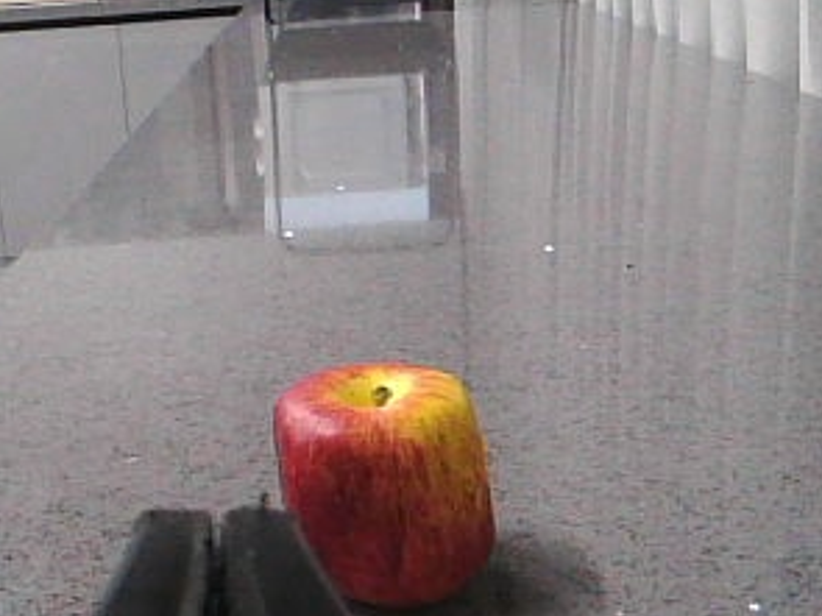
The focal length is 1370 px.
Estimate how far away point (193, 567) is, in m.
0.102
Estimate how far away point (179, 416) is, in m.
0.598
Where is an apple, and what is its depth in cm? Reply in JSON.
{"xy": [377, 441], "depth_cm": 39.5}
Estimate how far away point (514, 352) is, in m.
0.647
